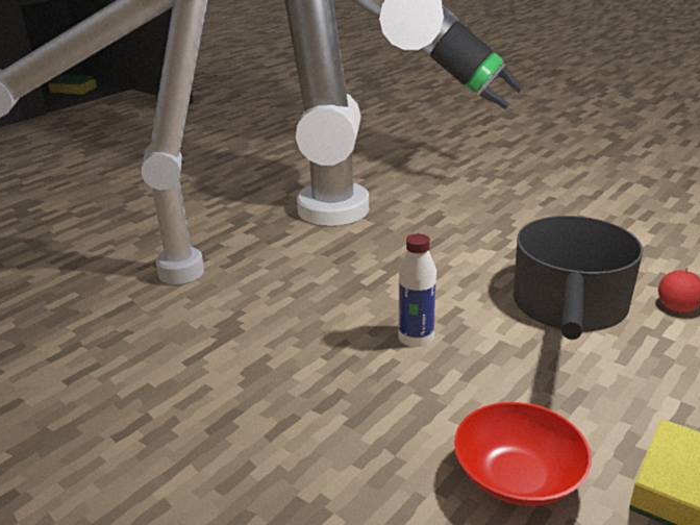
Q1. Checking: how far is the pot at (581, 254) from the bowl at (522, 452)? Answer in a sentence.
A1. I get 41.7 centimetres.

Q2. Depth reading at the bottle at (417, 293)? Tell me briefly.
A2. Roughly 89.2 centimetres.

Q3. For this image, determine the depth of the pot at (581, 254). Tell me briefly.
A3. Depth: 106.9 centimetres.

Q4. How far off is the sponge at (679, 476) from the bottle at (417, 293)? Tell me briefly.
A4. Around 36.1 centimetres, point to point.

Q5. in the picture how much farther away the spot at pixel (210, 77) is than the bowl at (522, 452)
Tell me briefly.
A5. Roughly 140.5 centimetres farther from the camera.

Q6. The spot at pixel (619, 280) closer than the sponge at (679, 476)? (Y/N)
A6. N

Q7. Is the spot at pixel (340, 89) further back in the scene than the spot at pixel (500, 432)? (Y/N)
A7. Y

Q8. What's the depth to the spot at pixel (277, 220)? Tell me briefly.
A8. Depth: 128.1 centimetres.

